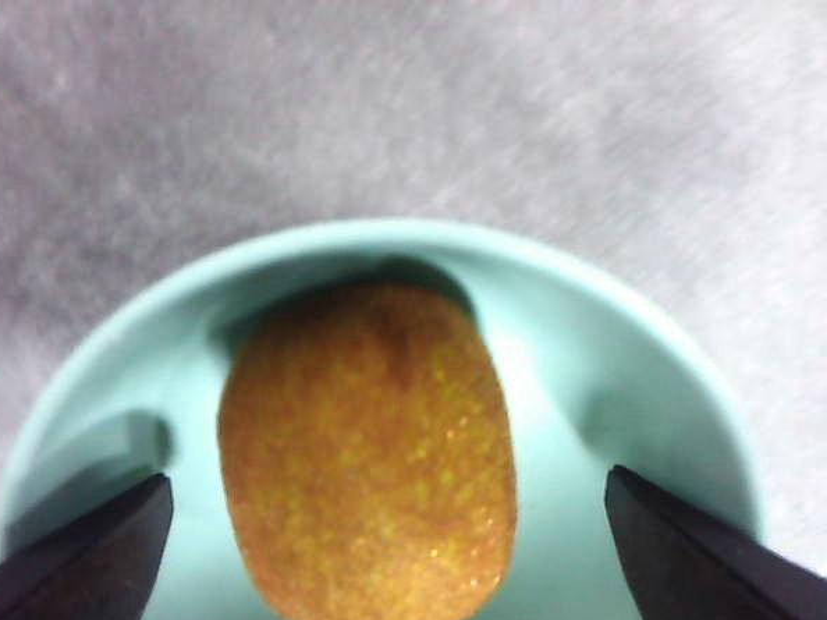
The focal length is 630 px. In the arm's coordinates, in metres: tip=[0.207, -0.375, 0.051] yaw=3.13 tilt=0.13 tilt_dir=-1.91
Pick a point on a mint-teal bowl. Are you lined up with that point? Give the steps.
Mint-teal bowl: pixel (632, 319)
Spot straight below the gripper: (397, 487)
Gap right in the image ~ 0.046 m
Gap up in the image ~ 0.032 m
Image right, in the arm's axes = (cos(yaw), sin(yaw)) = (cos(3.13), sin(3.13)) = (-1.000, 0.012)
Image up, in the arm's axes = (-sin(yaw), cos(yaw)) = (-0.012, -1.000)
Move = gap right * image right + gap up * image up = 0.046 * (-1.000, 0.012) + 0.032 * (-0.012, -1.000) = (-0.046, -0.031) m
Target = tip + move = (0.207, -0.375) + (-0.046, -0.031) = (0.161, -0.406) m
Length of the move = sqrt((-0.046)**2 + (-0.031)**2) = 0.055 m
Lined up (within 0.02 m)? 0.055 >= 0.02, so no
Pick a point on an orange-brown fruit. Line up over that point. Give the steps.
Orange-brown fruit: pixel (366, 460)
Spot straight below the gripper: (397, 487)
Gap right in the image ~ -0.006 m
Gap up in the image ~ 0.013 m
Image right, in the arm's axes = (cos(yaw), sin(yaw)) = (cos(3.13), sin(3.13)) = (-1.000, 0.012)
Image up, in the arm's axes = (-sin(yaw), cos(yaw)) = (-0.012, -1.000)
Move = gap right * image right + gap up * image up = -0.006 * (-1.000, 0.012) + 0.013 * (-0.012, -1.000) = (0.006, -0.013) m
Target = tip + move = (0.207, -0.375) + (0.006, -0.013) = (0.213, -0.388) m
Length of the move = sqrt(0.006**2 + (-0.013)**2) = 0.014 m
Lined up already (within 0.02 m)? 0.014 < 0.02, so yes
